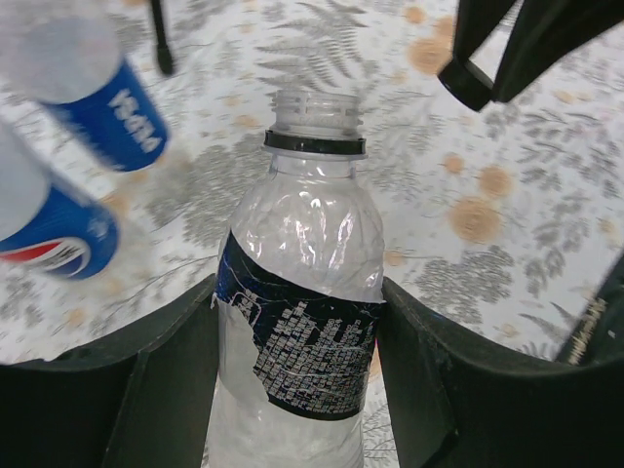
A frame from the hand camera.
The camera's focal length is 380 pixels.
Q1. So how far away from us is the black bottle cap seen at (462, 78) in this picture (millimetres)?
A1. 176 mm

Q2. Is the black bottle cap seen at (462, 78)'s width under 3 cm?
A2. Yes

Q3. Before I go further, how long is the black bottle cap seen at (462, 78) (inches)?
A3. 1.0 in

